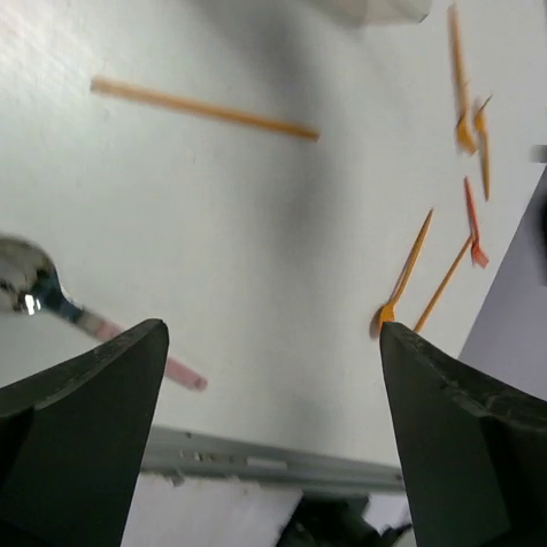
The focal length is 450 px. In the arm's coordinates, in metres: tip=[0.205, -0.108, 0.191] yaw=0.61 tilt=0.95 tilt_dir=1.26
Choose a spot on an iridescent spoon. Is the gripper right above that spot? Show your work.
Iridescent spoon: pixel (6, 275)
Going straight down, the gripper lands at: (55, 234)
Gap right in the picture: about -0.033 m
Gap up in the picture: about -0.012 m
Picture right, in the arm's axes = (cos(yaw), sin(yaw)) = (cos(0.61), sin(0.61)) = (0.820, 0.573)
Picture up, in the arm's axes = (-sin(yaw), cos(yaw)) = (-0.573, 0.820)
Move = gap right * picture right + gap up * picture up = -0.033 * (0.820, 0.573) + (-0.012) * (-0.573, 0.820) = (-0.020, -0.029) m
New position = tip + move = (0.205, -0.108) + (-0.020, -0.029) = (0.185, -0.137) m
Length of the move = sqrt((-0.020)^2 + (-0.029)^2) = 0.035 m
Lined up (within 0.02 m)? 0.035 >= 0.02, so no
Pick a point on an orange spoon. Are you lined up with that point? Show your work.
Orange spoon: pixel (386, 307)
Going straight down, the gripper lands at: (55, 234)
Gap right in the picture: about 0.359 m
Gap up in the picture: about -0.164 m
Picture right, in the arm's axes = (cos(yaw), sin(yaw)) = (cos(0.61), sin(0.61)) = (0.820, 0.573)
Picture up, in the arm's axes = (-sin(yaw), cos(yaw)) = (-0.573, 0.820)
Move = gap right * picture right + gap up * picture up = 0.359 * (0.820, 0.573) + (-0.164) * (-0.573, 0.820) = (0.388, 0.071) m
New position = tip + move = (0.205, -0.108) + (0.388, 0.071) = (0.593, -0.037) m
Length of the move = sqrt(0.388^2 + 0.071^2) = 0.394 m
Lined up (within 0.02 m)? 0.394 >= 0.02, so no
